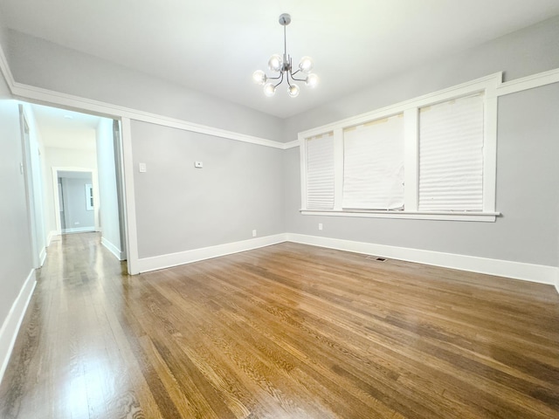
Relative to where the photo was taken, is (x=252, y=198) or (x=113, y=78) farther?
(x=252, y=198)

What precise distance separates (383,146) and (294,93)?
1.84 metres

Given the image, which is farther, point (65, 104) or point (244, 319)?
point (65, 104)

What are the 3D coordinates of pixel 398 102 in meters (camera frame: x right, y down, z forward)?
(1.80, -1.61, 3.24)

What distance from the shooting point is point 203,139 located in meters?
3.62

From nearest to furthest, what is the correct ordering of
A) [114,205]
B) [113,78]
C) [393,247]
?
[113,78]
[393,247]
[114,205]

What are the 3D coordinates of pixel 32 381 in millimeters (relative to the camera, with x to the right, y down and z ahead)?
(-1373, 955, 1198)

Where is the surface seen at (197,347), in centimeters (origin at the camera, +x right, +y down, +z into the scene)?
(-56, 94, 147)

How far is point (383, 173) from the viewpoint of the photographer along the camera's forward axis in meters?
3.49

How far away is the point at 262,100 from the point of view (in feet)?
13.0

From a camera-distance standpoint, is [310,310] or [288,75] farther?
[288,75]

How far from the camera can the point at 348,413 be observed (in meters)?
0.98

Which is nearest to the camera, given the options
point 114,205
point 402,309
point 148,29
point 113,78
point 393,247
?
point 402,309

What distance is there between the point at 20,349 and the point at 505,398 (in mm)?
2883

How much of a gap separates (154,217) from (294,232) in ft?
9.25

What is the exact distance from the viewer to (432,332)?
158 centimetres

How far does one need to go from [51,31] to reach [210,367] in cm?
353

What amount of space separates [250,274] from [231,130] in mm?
2626

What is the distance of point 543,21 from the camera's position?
2242 mm

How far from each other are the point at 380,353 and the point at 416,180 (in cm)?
259

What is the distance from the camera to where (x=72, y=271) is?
318 centimetres

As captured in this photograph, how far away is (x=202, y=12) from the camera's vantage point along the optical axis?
205 centimetres

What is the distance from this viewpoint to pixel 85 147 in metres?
6.98
